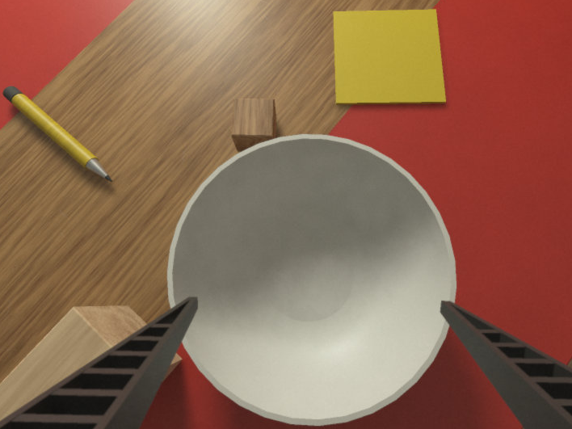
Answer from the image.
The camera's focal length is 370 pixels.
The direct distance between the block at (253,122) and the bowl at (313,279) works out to 119 millimeters.
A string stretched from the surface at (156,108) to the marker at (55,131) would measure 77 millimeters.
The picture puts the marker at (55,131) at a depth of 284 millimeters.
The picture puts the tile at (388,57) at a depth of 300 millimeters.
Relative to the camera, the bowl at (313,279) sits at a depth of 260 millimeters.
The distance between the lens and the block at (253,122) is 261 millimeters.
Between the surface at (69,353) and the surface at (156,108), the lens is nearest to the surface at (69,353).
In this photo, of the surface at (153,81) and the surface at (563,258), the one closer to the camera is the surface at (563,258).
